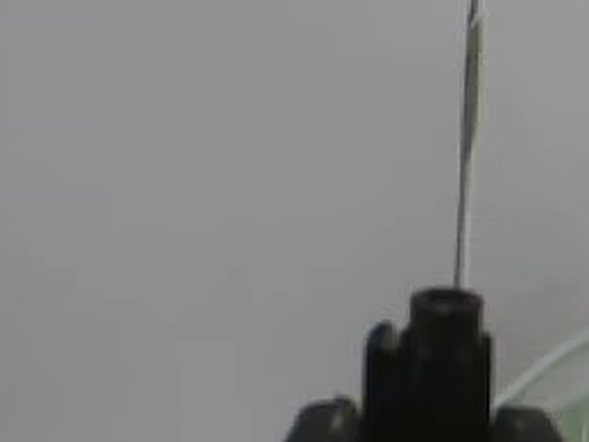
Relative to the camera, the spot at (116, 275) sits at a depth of 33.2 cm.
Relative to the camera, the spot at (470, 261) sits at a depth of 40.9 cm.
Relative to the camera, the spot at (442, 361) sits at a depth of 11.2 cm.
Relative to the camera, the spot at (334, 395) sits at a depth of 40.9 cm.
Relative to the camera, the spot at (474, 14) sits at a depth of 34.9 cm.
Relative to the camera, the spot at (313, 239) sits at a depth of 36.4 cm.
